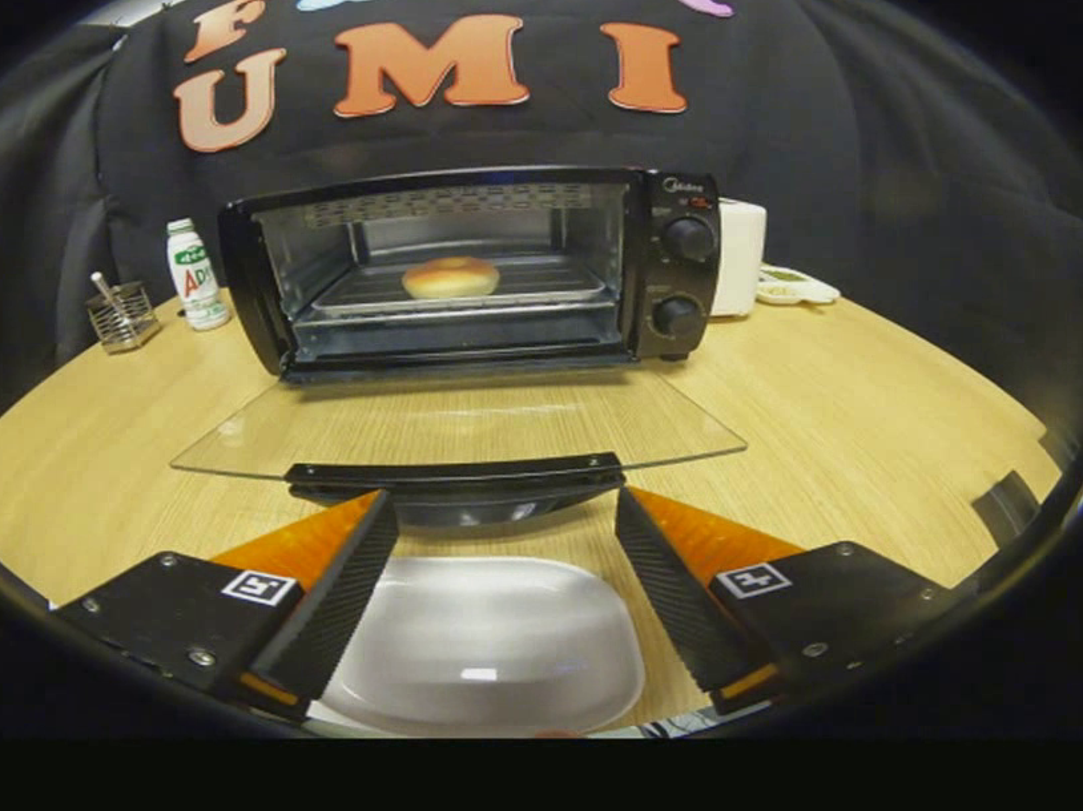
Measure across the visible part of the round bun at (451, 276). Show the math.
Real size ≈ 8.1 cm
Endpoints: (402, 280), (498, 274)
Apparent size = √((498 − 402)² + (280 − 274)²) = 96 px
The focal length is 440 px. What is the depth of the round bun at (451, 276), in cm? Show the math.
Distance = focal length × real size ÷ apparent size = 440 × 8.1 ÷ 96 = 37.1 cm
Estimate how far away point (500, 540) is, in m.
0.198
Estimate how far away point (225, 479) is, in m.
0.239
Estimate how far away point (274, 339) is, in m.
0.311
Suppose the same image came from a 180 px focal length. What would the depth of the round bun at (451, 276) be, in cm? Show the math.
Distance = focal length × real size ÷ apparent size = 180 × 8.1 ÷ 96 = 15.2 cm
